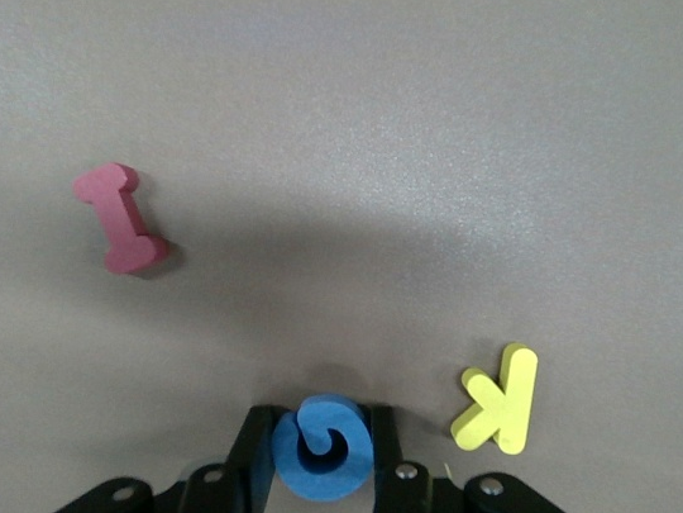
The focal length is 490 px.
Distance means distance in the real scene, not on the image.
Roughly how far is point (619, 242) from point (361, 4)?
0.349 feet

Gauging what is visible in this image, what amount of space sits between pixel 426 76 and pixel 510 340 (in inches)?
3.32

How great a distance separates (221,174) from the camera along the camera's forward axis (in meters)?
0.15

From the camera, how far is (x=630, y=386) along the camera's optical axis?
15.1 cm

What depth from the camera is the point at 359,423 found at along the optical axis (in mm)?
144

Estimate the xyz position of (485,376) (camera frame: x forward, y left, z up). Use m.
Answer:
(0.145, -0.043, -0.036)

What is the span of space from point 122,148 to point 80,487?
0.11 m

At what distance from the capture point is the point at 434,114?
0.15m

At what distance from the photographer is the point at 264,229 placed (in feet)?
0.49

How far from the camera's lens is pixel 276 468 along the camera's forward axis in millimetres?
156

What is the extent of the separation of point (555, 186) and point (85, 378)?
6.21 inches

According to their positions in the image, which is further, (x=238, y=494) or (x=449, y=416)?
(x=449, y=416)

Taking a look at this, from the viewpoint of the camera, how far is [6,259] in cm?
15.3

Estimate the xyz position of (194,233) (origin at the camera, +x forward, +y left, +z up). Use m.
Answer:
(0.151, 0.045, 0.007)

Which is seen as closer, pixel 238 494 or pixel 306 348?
pixel 238 494

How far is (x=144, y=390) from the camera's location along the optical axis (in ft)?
0.51
